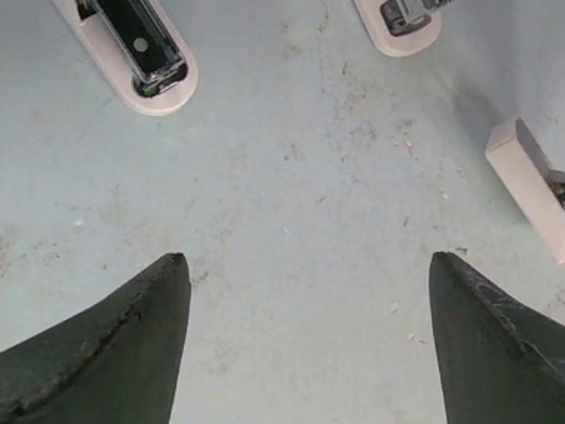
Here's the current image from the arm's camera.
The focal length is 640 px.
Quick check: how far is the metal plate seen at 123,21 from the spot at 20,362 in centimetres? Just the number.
13.6
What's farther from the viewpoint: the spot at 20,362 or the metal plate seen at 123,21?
metal plate seen at 123,21
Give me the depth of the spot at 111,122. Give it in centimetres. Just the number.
21.1
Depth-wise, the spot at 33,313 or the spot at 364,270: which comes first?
spot at 33,313
